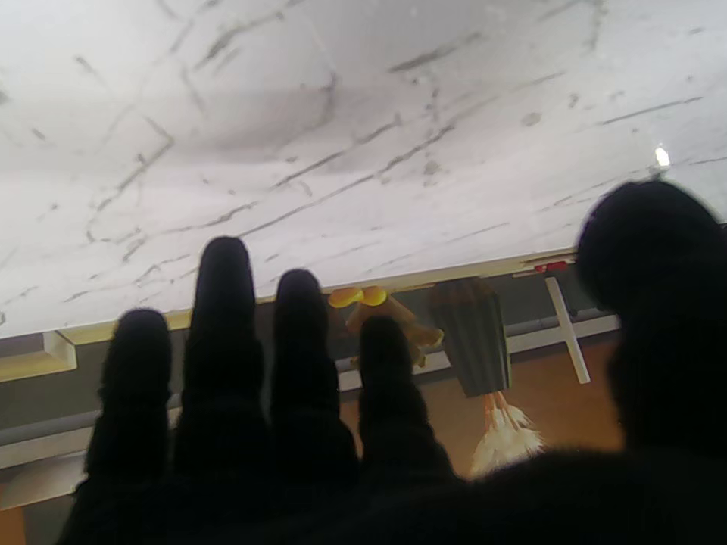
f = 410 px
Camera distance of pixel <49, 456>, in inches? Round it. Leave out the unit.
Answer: 19
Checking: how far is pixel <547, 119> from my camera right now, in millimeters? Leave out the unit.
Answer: 167
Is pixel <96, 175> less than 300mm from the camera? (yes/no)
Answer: Yes.
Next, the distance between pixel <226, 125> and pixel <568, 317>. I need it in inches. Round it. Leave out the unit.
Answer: 30
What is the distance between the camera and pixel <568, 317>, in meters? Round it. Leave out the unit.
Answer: 0.76
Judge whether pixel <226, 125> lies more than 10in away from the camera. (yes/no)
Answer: No.
